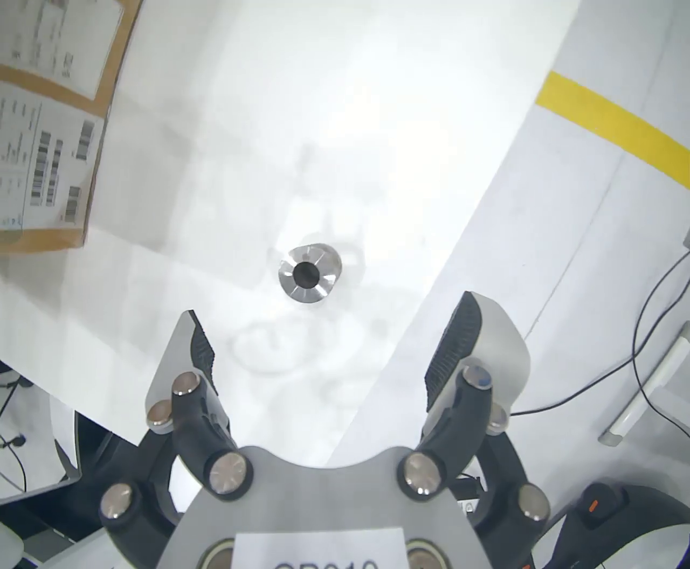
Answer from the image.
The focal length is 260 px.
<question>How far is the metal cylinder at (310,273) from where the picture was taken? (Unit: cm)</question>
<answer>18.5 cm</answer>
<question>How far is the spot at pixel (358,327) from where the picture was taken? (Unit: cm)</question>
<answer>23.5 cm</answer>
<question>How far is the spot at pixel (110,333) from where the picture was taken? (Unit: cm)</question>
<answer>27.3 cm</answer>
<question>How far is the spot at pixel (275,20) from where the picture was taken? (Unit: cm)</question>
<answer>18.4 cm</answer>
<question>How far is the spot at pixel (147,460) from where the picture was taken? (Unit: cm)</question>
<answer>7.2 cm</answer>
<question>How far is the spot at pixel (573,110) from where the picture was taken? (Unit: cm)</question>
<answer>64.3 cm</answer>
